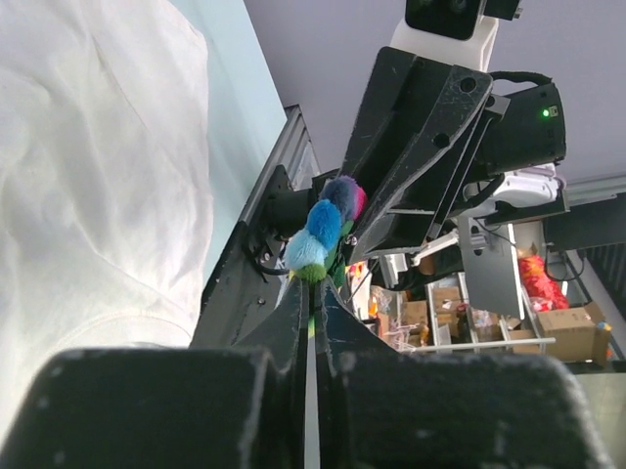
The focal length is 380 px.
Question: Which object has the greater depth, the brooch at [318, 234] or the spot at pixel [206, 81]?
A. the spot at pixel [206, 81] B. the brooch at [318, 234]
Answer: A

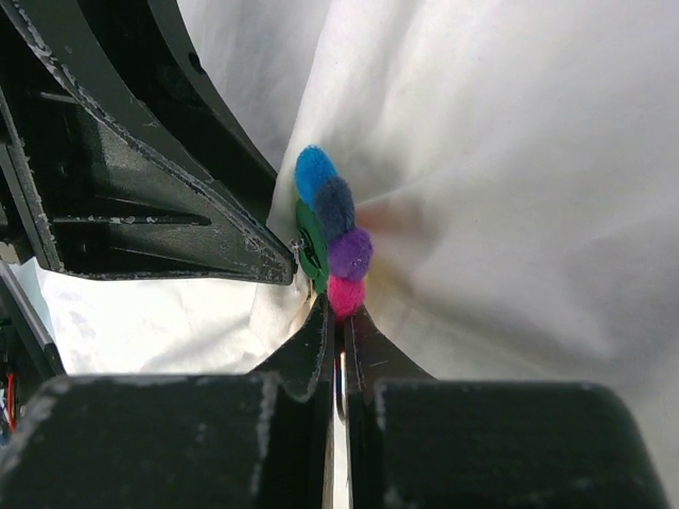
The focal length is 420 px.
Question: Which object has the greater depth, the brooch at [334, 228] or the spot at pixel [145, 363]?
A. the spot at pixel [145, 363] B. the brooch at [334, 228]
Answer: A

